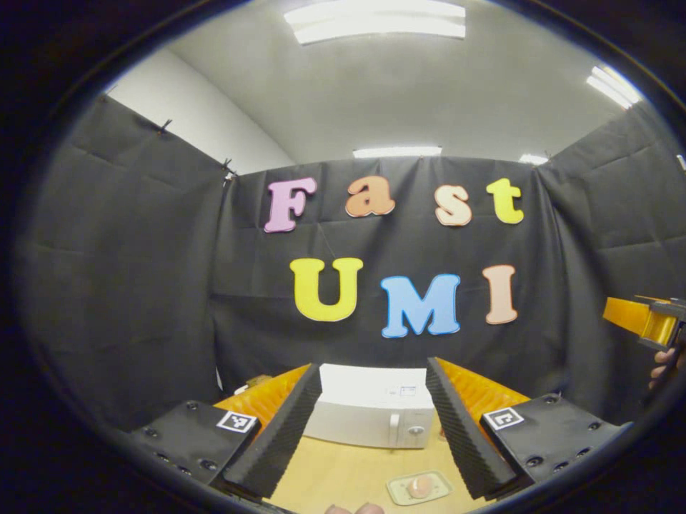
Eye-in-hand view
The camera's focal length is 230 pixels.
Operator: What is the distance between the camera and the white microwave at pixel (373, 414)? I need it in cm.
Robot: 49.3cm
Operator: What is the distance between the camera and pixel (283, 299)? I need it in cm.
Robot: 110.2cm
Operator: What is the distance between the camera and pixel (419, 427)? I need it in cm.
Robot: 44.1cm
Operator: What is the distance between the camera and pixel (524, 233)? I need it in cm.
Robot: 93.3cm
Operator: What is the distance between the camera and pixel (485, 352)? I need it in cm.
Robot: 82.4cm
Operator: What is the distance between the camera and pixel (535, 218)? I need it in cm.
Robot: 92.6cm
